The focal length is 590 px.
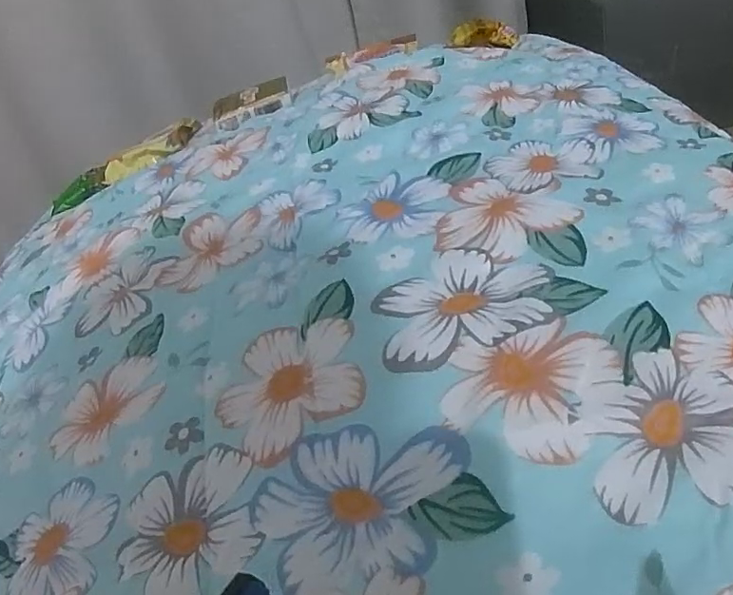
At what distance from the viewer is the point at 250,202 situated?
0.363m

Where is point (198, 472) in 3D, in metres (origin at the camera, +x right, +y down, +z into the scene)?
(-0.067, 0.063, 0.213)

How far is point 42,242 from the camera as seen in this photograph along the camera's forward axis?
0.448 metres

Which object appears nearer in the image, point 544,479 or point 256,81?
point 544,479

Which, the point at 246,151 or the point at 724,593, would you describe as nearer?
the point at 724,593

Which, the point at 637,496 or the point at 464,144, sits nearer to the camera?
the point at 637,496

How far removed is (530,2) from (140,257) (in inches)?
47.66

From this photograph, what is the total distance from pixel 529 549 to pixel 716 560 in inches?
2.21

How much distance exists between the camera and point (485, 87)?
406 mm

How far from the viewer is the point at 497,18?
3.847 feet

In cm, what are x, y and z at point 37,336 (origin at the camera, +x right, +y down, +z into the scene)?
(-21.1, 1.3, 33.2)

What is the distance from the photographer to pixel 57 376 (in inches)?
11.57

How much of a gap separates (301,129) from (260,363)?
0.767 feet

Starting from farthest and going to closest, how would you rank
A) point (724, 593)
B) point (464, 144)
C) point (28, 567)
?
point (464, 144) → point (28, 567) → point (724, 593)

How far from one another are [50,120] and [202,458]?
1.064m

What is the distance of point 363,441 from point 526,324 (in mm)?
77

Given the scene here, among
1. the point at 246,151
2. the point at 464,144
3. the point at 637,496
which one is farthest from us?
the point at 246,151

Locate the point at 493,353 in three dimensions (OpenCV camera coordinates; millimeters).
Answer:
(47, 20, 214)

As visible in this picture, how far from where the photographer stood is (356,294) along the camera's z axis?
0.262 meters

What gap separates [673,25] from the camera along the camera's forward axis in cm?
105.6

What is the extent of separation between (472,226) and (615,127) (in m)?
0.131

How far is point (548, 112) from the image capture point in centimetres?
35.5

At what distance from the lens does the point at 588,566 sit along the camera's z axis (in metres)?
0.143
